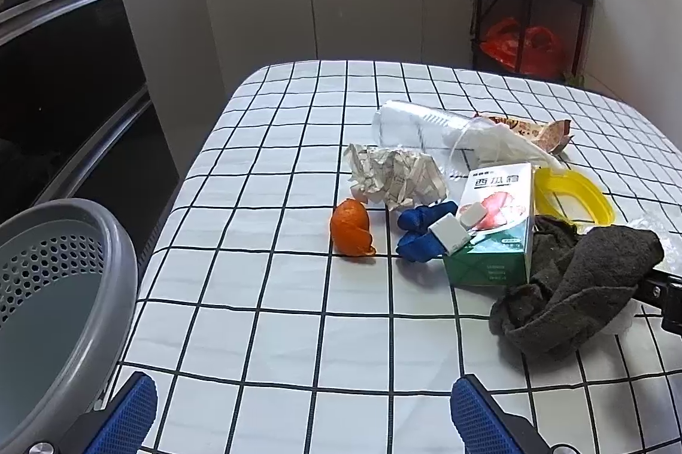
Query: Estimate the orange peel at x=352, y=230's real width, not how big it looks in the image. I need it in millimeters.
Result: I'd put it at 28 millimeters.
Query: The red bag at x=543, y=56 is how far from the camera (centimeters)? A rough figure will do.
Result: Around 66 centimeters.
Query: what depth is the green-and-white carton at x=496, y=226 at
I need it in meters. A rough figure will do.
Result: Approximately 0.20 meters.
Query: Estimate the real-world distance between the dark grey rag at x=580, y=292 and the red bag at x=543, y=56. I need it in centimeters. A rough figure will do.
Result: They're about 89 centimeters apart.
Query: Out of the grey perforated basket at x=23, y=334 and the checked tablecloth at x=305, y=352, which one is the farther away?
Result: The grey perforated basket lies farther out.
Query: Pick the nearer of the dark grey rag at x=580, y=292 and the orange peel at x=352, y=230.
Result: That would be the dark grey rag.
